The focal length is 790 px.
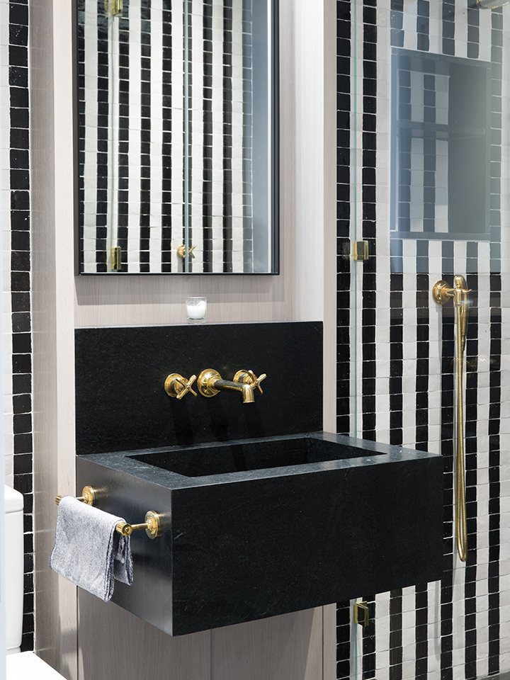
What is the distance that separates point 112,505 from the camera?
1.79 m

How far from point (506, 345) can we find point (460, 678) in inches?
32.6

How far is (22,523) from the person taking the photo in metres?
1.93

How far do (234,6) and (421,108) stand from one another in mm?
659

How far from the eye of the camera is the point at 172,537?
5.06 ft

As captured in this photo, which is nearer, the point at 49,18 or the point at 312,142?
the point at 49,18

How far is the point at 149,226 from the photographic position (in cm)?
211

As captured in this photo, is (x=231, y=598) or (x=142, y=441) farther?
(x=142, y=441)

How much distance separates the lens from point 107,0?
2027 millimetres

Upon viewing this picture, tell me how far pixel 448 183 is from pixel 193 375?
79 cm

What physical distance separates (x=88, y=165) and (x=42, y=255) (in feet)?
0.85

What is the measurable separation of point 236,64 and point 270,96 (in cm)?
14

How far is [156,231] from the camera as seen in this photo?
83.7 inches

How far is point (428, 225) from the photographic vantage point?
195 centimetres

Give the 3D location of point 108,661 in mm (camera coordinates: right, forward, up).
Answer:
(-378, 2033, -827)

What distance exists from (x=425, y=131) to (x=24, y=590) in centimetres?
156

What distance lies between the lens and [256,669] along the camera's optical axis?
7.37 ft

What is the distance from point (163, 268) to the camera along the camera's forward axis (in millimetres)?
2148

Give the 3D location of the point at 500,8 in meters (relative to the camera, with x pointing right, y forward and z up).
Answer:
(0.55, 1.78, 0.75)

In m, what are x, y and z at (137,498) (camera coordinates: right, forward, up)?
(-0.25, 1.68, -0.34)
